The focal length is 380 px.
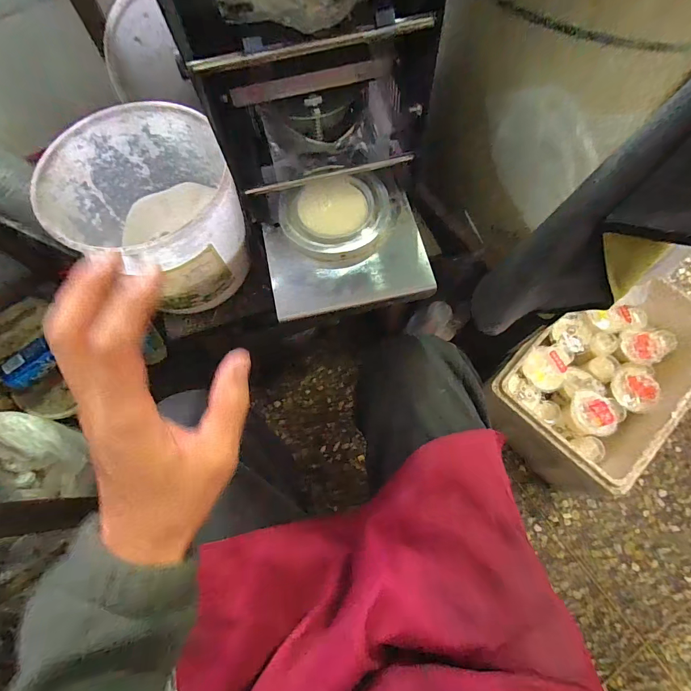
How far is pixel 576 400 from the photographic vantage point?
2.454 feet

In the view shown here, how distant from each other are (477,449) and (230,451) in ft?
1.05

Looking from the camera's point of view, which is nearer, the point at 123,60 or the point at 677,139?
the point at 677,139

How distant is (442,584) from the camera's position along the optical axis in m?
0.38

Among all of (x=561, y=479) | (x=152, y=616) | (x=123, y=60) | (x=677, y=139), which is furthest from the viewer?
(x=561, y=479)

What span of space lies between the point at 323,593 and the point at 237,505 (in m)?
0.14

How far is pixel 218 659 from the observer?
35.7 cm

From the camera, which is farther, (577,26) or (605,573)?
(605,573)

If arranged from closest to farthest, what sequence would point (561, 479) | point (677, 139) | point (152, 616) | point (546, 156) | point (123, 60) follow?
1. point (152, 616)
2. point (677, 139)
3. point (546, 156)
4. point (123, 60)
5. point (561, 479)

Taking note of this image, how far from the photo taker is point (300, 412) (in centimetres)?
92.4

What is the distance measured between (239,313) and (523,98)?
45.9cm

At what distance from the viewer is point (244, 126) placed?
1.315ft

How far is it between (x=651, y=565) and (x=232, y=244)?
1.04 metres

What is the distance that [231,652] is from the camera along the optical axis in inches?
14.13

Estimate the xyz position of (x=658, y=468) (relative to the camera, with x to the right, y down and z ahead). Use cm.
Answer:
(71.3, 28.1, 87.1)

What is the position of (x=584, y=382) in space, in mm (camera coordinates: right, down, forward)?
(494, 76, 792)

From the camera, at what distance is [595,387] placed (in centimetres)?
78.1

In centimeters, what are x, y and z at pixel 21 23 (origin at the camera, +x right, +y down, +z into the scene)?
(-49.3, -49.0, 58.1)

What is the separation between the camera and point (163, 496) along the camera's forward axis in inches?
8.54

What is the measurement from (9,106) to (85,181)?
299 millimetres

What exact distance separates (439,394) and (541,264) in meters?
0.19

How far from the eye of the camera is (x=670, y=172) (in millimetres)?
297

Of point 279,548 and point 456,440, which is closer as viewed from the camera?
point 279,548
